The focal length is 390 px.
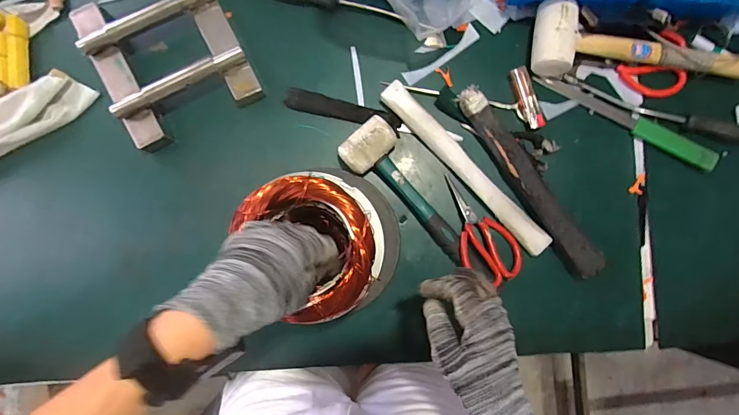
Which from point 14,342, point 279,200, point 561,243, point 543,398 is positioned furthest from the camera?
point 543,398

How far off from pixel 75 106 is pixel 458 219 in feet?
1.73

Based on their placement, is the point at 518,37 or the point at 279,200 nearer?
the point at 279,200

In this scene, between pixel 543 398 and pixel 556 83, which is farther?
pixel 543 398

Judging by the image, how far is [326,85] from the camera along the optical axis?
55.2 centimetres

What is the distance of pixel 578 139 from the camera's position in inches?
20.97

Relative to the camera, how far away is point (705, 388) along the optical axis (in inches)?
44.20

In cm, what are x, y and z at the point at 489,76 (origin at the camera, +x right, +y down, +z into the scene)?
(16.9, -18.2, 54.8)

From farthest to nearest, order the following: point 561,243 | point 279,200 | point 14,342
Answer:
point 14,342, point 561,243, point 279,200

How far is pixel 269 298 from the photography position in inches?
11.46

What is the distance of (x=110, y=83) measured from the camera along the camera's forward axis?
0.53m

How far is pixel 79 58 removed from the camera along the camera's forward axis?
0.55 meters

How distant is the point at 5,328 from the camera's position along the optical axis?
1.814 feet

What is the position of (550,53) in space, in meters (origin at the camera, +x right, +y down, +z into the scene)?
(0.232, -0.197, 0.500)

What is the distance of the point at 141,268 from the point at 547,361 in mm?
1196

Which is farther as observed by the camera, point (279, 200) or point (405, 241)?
point (405, 241)

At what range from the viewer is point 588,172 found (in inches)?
20.87

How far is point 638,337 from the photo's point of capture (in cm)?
52.0

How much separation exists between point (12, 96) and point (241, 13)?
0.30m

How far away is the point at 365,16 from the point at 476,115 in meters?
0.21

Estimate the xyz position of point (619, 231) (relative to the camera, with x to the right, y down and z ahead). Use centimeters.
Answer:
(33.8, 3.2, 51.7)

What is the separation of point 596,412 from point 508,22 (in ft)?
4.37

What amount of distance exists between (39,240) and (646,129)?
84.5 centimetres
